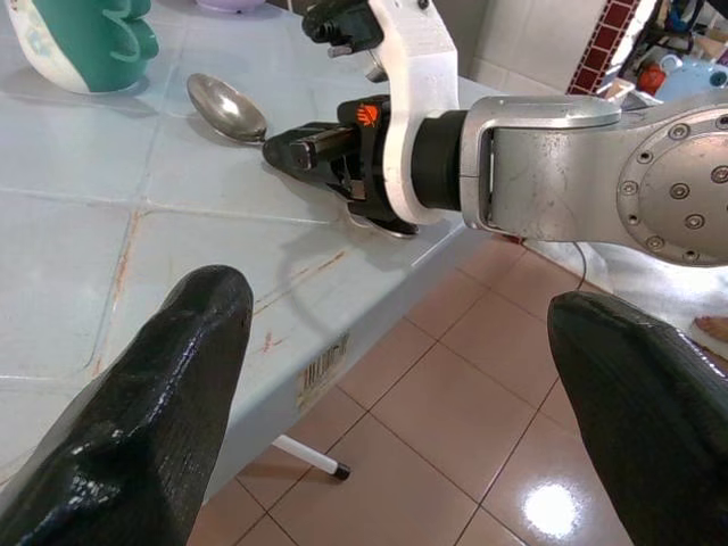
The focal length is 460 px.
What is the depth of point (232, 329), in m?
0.09
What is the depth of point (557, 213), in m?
0.18
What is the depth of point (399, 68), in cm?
19.9
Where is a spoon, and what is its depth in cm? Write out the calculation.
Position in the image: (225, 105)
Edges: (213, 127), (237, 92)
Apparent size = sqrt((237 - 213)^2 + (127 - 92)^2) = 42 px
Actual size: about 3.0 cm
Distance from the camera = focal length * actual size / apparent size = 460 * 3.0 / 42 = 32.9 cm
